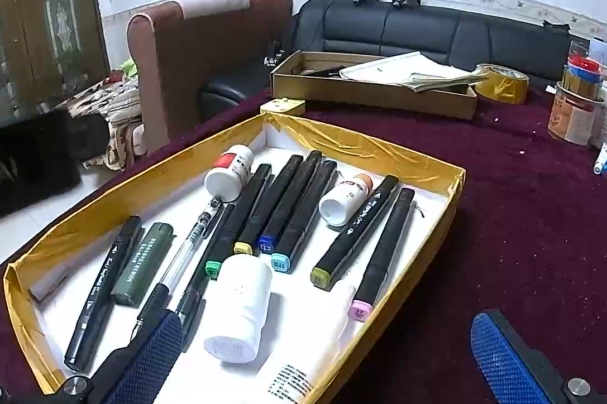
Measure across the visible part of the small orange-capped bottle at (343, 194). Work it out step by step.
Actual size ≈ 2.6 cm
Endpoints: (334, 185), (358, 209)
Size in pixels = √((358 − 334)² + (209 − 185)²) = 34 px
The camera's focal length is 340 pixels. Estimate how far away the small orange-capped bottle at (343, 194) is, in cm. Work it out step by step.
Distance = focal length × actual size / size in pixels = 340 × 2.6 / 34 = 26.0 cm
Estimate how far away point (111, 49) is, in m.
2.55
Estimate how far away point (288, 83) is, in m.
0.46
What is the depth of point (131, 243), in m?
0.24
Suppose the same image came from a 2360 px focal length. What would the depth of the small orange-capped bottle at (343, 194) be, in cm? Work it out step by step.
Distance = focal length × actual size / size in pixels = 2360 × 2.6 / 34 = 180.5 cm
